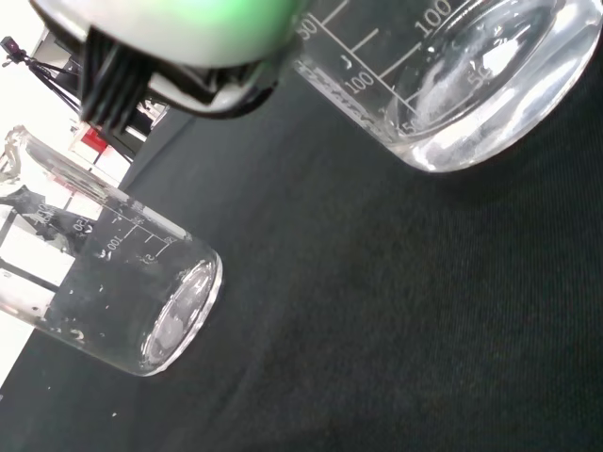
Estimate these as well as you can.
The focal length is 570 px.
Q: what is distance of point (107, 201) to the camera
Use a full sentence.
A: Seen from the camera, point (107, 201) lies at a depth of 226 mm.
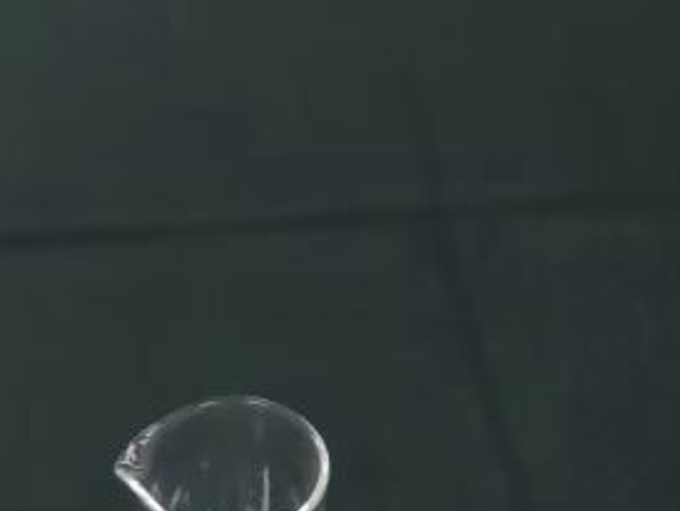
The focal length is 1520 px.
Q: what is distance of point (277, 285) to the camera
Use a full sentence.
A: Seen from the camera, point (277, 285) lies at a depth of 748 mm.
